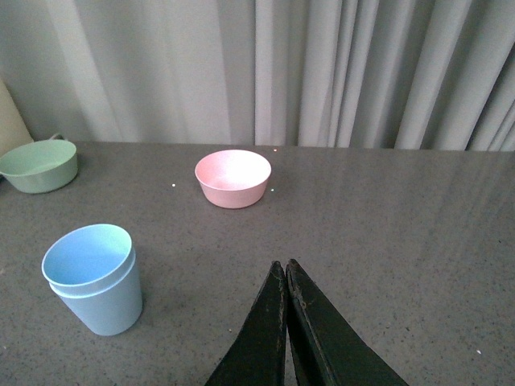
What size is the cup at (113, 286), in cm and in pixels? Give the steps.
True span ≈ 11.1 cm
Edges: (66, 235), (139, 315)
Apparent span = √((139 − 66)² + (315 − 235)²) = 108 px
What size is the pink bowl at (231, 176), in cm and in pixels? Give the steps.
True span ≈ 11.2 cm
Edges: (197, 178), (267, 178)
Apparent span = 267 − 197 = 70 px
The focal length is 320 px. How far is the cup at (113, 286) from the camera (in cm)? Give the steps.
Distance = focal length × true span ÷ apparent span = 320 × 11.1 ÷ 108 = 32.9 cm
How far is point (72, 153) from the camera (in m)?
0.574
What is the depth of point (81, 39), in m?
0.572
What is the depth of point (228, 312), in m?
0.353
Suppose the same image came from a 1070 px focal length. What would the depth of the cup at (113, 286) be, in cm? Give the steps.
Distance = focal length × true span ÷ apparent span = 1070 × 11.1 ÷ 108 = 110.0 cm
